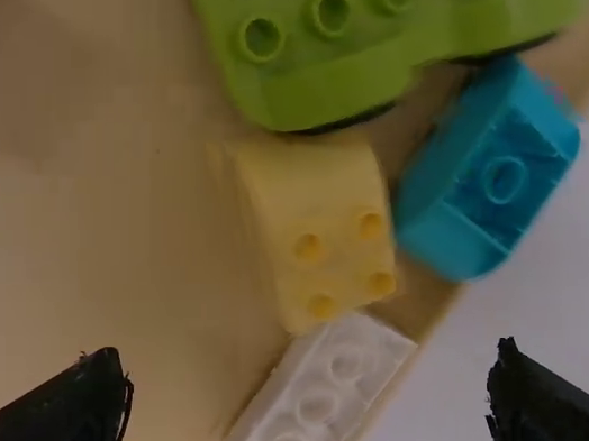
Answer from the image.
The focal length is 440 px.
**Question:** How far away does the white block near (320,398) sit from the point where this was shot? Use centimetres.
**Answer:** 13.1

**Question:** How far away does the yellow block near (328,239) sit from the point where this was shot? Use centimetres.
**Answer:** 10.5

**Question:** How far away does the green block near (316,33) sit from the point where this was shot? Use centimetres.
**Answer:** 8.9

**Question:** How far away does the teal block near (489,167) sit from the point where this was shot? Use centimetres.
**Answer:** 11.4

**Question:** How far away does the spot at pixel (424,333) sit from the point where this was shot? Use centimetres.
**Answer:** 13.7

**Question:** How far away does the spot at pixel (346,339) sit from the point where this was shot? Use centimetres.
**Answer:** 12.7

